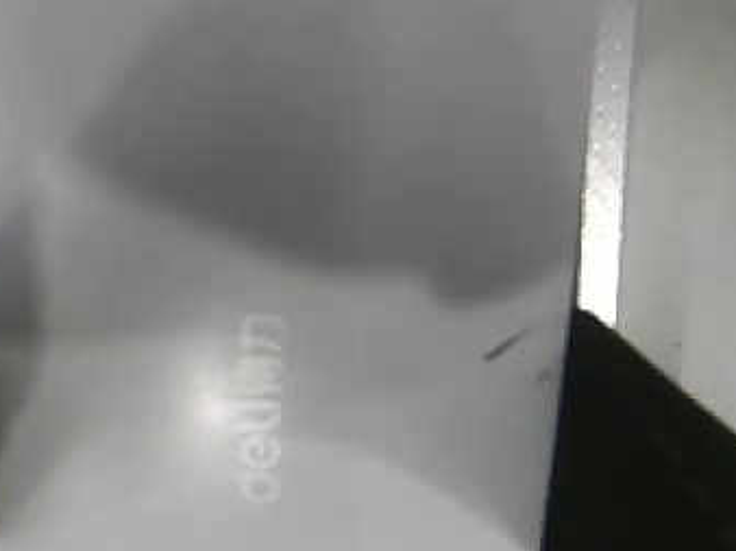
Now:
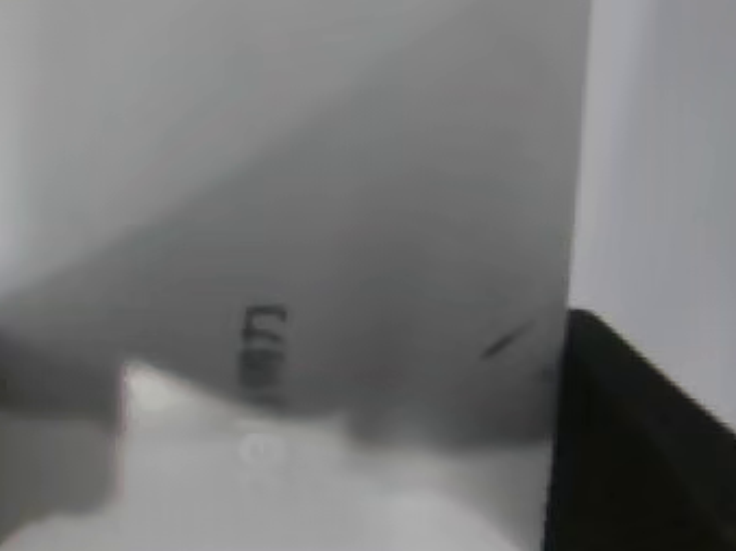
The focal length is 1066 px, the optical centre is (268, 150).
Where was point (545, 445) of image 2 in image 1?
moved
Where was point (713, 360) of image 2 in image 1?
out of view
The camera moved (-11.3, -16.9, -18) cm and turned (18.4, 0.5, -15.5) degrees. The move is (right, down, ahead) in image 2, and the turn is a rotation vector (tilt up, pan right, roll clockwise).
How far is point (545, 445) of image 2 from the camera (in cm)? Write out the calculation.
Same point in image 1: it moved, so can't triangulate
Depth ≈ 10.9 cm
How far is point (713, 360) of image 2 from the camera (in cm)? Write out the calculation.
Same point in image 1: out of view, so can't triangulate
Depth ≈ 28.8 cm
